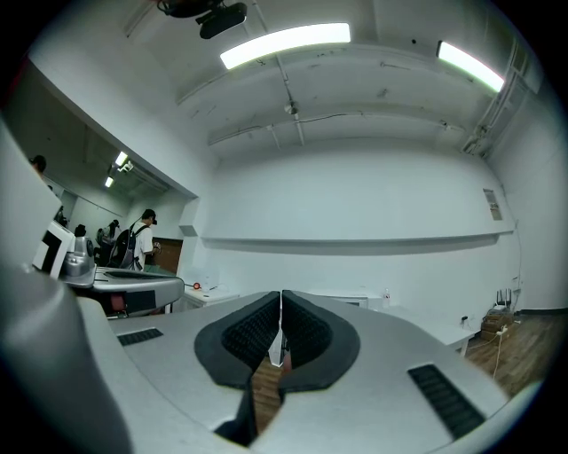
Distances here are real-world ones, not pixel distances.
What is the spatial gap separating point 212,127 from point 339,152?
2203mm

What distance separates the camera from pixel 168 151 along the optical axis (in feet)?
4.76

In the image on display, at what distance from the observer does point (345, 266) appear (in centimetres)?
136.6

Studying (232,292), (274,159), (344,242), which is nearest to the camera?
(344,242)

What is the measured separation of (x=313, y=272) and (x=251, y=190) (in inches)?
55.70

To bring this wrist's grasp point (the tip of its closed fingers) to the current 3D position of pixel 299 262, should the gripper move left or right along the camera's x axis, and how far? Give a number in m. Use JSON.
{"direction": "right", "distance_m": 0.199}

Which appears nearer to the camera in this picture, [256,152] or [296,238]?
[296,238]

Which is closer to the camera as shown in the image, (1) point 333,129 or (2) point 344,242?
(2) point 344,242

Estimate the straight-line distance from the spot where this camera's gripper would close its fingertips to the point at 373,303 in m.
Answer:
0.74

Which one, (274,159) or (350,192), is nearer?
(350,192)

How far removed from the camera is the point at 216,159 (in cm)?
234.9

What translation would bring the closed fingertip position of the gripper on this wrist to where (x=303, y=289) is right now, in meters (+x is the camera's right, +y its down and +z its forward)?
(0.241, 0.685, 1.309)

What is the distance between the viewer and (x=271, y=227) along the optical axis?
1621 mm

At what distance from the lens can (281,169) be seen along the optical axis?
6.212ft

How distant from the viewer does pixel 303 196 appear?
5.378 feet

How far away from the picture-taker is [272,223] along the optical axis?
5.372 ft

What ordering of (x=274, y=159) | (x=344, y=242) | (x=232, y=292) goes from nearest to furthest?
(x=344, y=242), (x=232, y=292), (x=274, y=159)

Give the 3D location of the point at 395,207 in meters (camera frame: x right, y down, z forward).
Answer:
(1.277, -0.197, 1.260)

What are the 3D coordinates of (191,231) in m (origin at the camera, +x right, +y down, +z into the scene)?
(-1.472, 0.122, 1.902)

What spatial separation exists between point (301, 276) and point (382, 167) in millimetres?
1746

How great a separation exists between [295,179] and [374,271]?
58.95 inches

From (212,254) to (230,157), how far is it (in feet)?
6.13

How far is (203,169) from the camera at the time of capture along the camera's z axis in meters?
2.09

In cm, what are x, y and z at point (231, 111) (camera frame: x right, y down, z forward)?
(-82.0, -178.8, 166.5)

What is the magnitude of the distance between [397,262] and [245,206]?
2.04 m

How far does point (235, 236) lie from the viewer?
1.73m

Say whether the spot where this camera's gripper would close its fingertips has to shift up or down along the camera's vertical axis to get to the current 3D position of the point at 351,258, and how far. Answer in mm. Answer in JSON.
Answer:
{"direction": "down", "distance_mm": 329}
